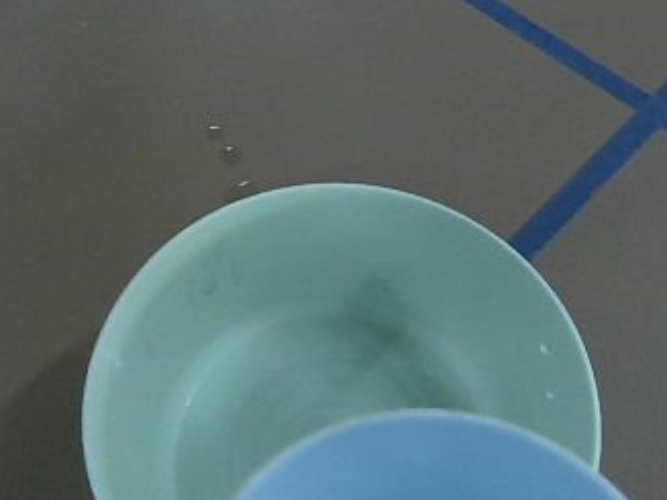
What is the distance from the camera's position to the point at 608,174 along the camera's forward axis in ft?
1.041

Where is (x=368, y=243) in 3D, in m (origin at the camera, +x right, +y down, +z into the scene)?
(0.010, -0.002, 0.262)

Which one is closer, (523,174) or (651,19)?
(523,174)

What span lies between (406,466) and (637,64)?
237 mm

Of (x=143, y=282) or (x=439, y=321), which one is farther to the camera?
(x=439, y=321)

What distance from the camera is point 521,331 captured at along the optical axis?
0.245 meters

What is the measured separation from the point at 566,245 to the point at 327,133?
3.46 inches

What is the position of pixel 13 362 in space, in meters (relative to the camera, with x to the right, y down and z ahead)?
(-0.091, 0.032, 0.270)

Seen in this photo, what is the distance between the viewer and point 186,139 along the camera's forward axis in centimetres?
31.6

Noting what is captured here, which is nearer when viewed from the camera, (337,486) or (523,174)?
(337,486)

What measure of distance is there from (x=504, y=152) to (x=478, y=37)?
54mm

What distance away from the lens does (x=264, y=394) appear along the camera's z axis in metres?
0.263

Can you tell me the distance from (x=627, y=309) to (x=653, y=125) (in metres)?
0.077

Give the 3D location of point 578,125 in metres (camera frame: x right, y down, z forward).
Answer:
(0.086, -0.044, 0.328)

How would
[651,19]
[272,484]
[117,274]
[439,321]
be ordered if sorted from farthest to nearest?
[651,19] > [117,274] > [439,321] > [272,484]

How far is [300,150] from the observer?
316 mm

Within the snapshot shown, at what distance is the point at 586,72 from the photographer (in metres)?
0.342

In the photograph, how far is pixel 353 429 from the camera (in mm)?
151

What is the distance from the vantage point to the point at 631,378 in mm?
277

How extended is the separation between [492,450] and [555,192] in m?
0.171

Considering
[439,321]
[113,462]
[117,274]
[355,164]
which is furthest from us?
[355,164]

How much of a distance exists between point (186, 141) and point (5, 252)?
68mm

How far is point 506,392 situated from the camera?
0.820 ft
